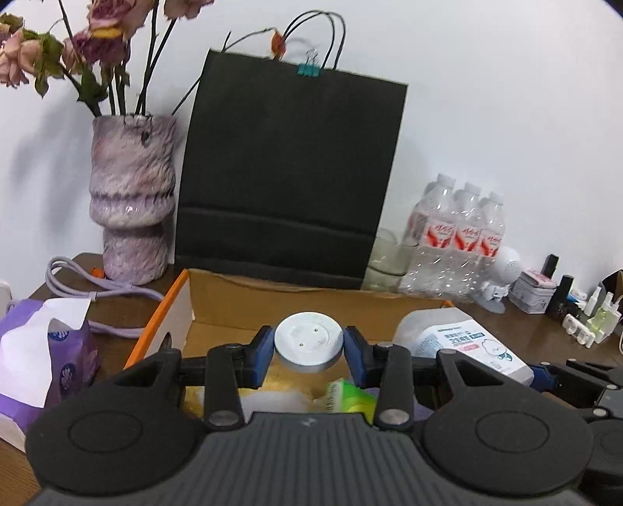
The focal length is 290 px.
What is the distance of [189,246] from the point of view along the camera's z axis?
0.343 metres

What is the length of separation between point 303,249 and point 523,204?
19.59 inches

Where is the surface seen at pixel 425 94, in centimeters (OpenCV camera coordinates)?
(19.0, -27.6, 39.5)

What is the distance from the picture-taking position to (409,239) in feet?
1.568

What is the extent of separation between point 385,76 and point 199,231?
363mm

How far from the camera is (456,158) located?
1.461 ft

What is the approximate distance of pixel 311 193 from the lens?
1.115ft

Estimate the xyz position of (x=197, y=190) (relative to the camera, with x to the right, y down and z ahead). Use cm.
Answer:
(-13.3, -8.5, 31.9)

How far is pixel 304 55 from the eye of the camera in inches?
14.10

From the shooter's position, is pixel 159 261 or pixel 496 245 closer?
pixel 159 261

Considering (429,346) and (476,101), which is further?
(476,101)

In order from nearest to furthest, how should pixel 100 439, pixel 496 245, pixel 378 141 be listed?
pixel 100 439
pixel 378 141
pixel 496 245

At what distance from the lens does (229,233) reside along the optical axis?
0.346 m

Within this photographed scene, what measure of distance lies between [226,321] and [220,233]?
107mm

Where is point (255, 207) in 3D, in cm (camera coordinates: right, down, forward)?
(-6.5, -6.4, 33.9)

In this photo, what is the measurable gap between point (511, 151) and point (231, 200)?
0.526m

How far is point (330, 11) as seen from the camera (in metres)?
0.326

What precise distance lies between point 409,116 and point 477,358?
405 mm

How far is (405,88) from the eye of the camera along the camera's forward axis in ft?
0.939

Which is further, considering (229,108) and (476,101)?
(476,101)

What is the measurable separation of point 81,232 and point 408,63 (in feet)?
2.139

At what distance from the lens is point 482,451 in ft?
0.137

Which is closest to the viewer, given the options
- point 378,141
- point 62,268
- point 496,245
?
point 378,141
